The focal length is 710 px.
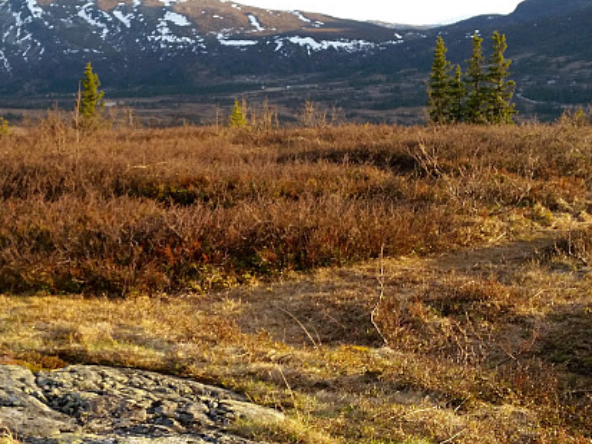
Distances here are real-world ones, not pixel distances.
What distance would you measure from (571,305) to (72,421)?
6.24m

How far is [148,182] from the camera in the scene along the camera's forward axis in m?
14.4

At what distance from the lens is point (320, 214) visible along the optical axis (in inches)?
472

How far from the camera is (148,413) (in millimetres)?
5394

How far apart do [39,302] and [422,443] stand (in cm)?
542

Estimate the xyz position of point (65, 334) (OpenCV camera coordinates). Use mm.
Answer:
(-2467, 1201, 7353)

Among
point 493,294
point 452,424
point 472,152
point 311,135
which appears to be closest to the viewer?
point 452,424

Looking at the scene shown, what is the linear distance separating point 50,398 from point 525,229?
32.6 feet

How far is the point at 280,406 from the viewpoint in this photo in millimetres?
5936

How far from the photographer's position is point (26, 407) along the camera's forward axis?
512cm

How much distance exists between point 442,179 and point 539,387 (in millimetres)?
8941

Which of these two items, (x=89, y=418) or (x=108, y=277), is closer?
(x=89, y=418)

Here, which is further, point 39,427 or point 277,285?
point 277,285

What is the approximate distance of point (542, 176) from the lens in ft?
53.1

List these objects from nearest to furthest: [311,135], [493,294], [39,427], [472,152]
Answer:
1. [39,427]
2. [493,294]
3. [472,152]
4. [311,135]

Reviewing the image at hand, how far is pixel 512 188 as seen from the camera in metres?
14.8

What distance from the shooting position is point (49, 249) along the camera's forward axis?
33.5 ft

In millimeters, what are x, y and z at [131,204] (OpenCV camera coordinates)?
(-2856, -302, 12088)

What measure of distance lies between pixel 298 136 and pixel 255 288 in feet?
42.8

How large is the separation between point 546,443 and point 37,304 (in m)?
6.02

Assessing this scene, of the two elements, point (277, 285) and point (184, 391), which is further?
point (277, 285)

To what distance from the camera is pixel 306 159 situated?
18.5m

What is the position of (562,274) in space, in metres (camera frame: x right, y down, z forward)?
(3.68, 0.75, 10.35)
